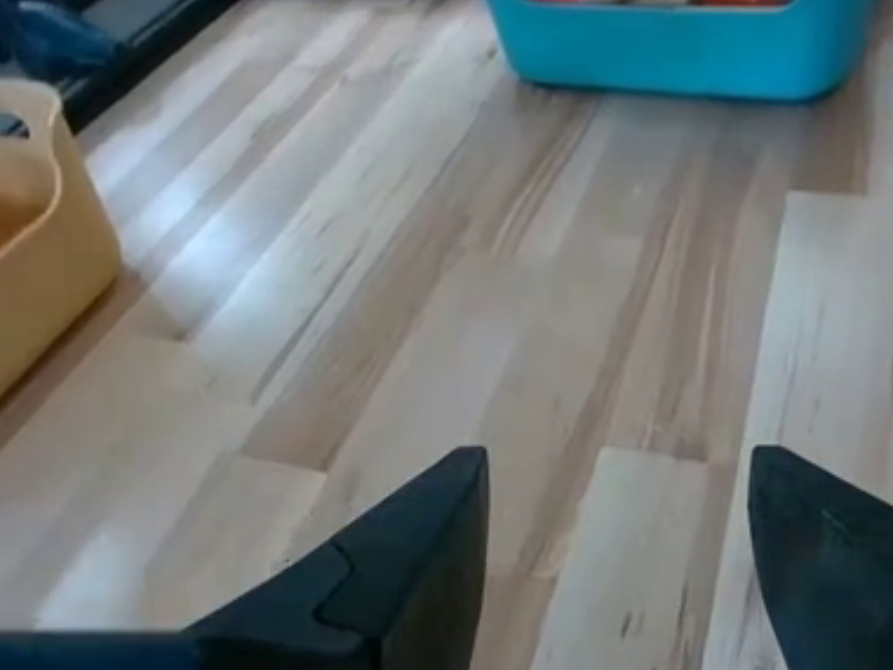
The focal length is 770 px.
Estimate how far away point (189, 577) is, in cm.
23.8
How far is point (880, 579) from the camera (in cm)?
7.2
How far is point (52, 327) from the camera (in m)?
0.316
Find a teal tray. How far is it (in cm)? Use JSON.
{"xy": [743, 52], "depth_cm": 34.5}
